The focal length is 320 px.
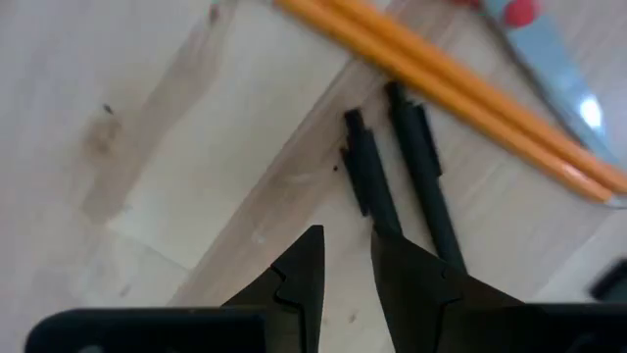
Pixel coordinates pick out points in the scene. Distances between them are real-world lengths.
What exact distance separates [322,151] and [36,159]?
0.10 metres

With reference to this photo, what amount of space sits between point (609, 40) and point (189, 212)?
0.580 feet

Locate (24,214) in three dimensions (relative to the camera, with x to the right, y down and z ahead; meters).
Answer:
(-0.107, 0.013, 0.116)

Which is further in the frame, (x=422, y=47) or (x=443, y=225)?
(x=443, y=225)

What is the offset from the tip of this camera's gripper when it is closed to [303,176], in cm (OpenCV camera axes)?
(-1.5, -2.0, 1.5)

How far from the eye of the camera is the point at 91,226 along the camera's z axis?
12.0 centimetres

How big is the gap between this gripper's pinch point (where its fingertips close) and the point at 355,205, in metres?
0.02

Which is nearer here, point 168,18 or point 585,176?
point 168,18

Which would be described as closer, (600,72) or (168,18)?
(168,18)

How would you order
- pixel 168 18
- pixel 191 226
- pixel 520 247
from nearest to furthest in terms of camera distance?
pixel 168 18 → pixel 191 226 → pixel 520 247

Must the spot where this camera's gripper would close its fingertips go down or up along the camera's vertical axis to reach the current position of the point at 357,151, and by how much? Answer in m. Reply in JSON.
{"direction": "up", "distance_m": 0.030}

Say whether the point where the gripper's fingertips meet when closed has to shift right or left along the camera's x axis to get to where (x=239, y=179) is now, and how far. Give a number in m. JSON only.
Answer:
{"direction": "left", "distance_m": 0.039}

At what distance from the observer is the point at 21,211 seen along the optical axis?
0.12 metres

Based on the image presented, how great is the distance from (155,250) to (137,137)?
0.148ft

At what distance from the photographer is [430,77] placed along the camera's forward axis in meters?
0.12

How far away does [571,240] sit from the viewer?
14.8 centimetres

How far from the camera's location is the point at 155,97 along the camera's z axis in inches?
4.33

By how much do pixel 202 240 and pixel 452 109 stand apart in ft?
0.36

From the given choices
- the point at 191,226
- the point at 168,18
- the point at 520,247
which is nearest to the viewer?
the point at 168,18

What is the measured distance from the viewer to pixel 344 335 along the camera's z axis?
0.487ft

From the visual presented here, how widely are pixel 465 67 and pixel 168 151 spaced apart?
0.12 m

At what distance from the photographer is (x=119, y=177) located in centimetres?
11.6

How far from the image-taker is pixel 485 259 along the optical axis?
145mm

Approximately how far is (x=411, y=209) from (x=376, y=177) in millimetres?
24

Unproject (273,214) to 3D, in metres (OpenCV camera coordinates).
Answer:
(-0.017, 0.014, 0.127)

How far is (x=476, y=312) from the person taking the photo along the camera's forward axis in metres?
0.05

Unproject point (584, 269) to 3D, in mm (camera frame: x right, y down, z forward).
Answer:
(131, 44, 153)
